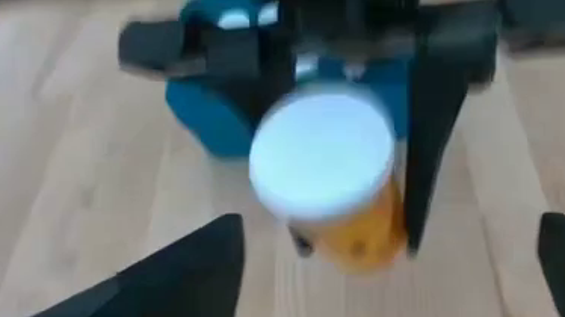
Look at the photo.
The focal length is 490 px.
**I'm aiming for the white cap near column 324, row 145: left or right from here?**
left

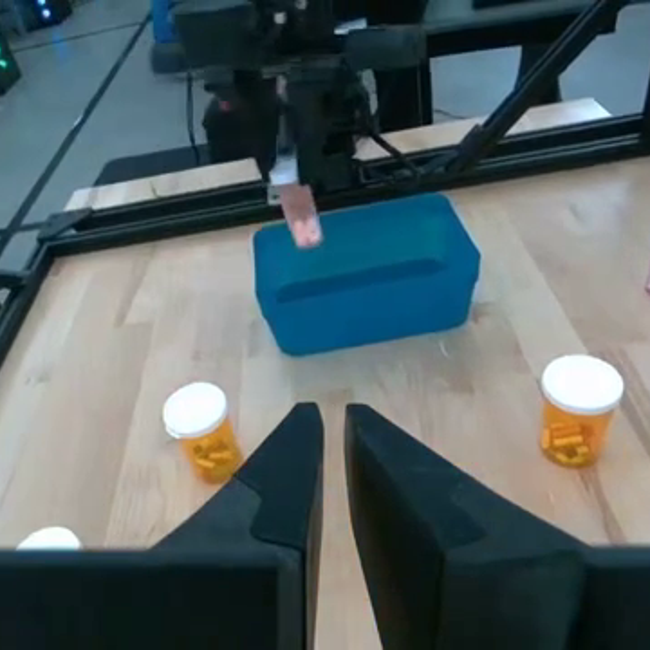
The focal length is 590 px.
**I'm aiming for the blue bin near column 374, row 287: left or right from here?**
right

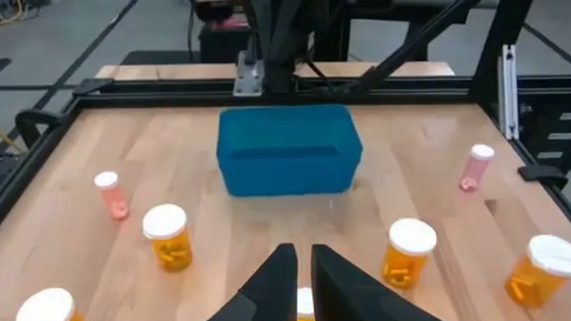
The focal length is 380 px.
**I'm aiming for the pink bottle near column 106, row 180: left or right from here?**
left

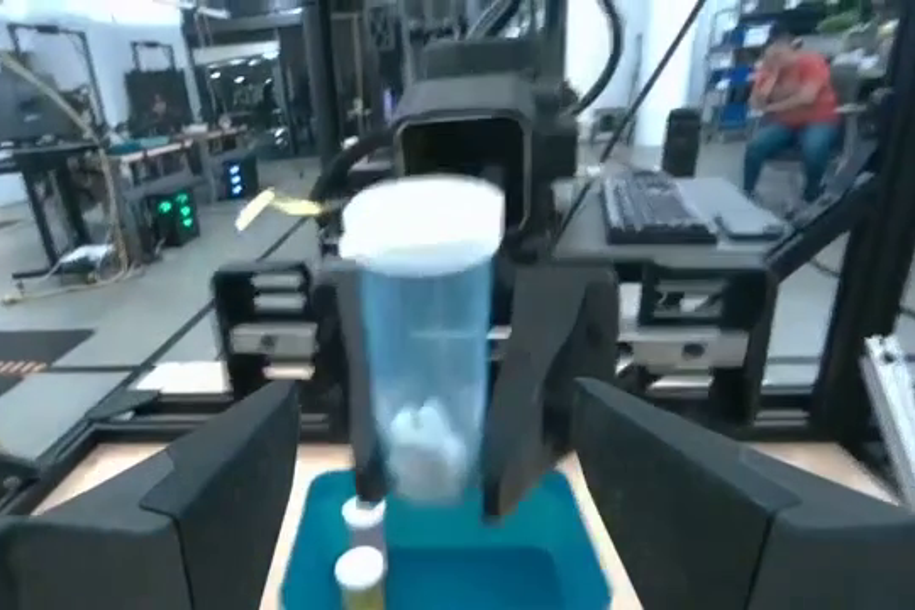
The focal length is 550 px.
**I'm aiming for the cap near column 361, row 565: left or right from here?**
left

